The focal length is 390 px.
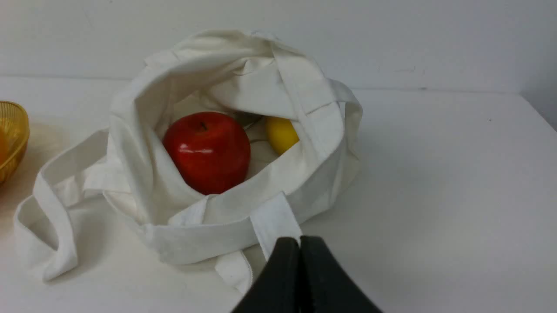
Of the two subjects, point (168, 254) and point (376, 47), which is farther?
point (376, 47)

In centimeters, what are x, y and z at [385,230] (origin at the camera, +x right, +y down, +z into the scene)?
(8.7, 5.9, 34.9)

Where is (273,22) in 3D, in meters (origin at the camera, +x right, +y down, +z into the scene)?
(-0.018, -0.194, 0.544)

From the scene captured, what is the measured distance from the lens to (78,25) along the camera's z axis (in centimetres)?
55.9

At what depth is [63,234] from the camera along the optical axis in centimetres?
30.0

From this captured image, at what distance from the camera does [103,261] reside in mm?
304

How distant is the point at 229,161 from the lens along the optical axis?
34.3cm

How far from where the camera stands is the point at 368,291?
0.975 ft

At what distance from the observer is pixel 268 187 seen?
321mm

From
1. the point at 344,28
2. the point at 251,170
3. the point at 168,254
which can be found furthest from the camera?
the point at 344,28

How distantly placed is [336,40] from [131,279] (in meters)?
0.41

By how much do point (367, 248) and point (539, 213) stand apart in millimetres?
183

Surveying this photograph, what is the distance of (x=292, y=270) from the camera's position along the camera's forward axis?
3.70 inches

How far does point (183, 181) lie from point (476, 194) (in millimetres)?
285

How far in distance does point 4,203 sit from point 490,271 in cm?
41.5

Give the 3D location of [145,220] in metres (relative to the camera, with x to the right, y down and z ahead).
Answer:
(-0.100, 0.040, 0.280)

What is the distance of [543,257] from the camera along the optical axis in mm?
335

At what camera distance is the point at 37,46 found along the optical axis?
58.0 cm

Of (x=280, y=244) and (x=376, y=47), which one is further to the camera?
(x=376, y=47)

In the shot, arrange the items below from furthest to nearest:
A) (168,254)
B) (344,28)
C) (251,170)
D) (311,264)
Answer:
(344,28) → (251,170) → (168,254) → (311,264)

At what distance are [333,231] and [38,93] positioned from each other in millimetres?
426

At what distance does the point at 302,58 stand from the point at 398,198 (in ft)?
0.55

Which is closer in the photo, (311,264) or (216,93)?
(311,264)
